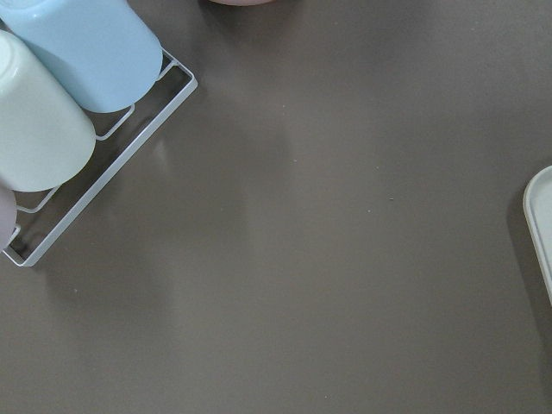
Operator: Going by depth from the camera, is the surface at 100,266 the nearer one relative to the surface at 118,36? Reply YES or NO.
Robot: NO
